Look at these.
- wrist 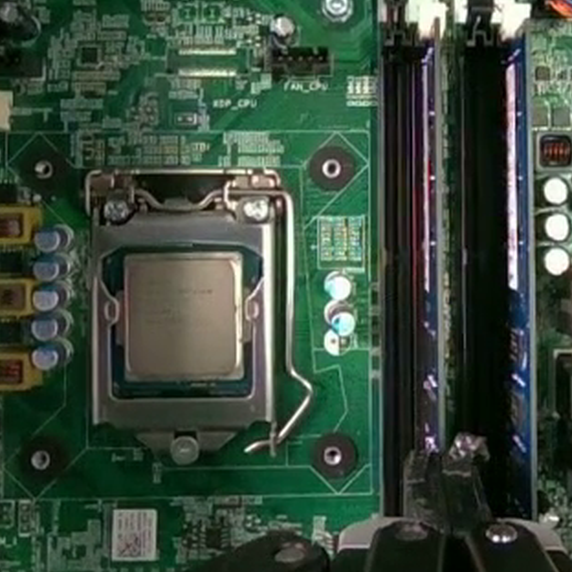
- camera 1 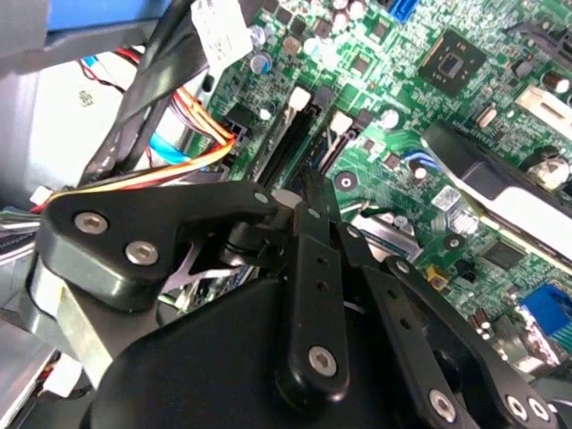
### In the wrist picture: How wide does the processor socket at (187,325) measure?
0.030 m or so.

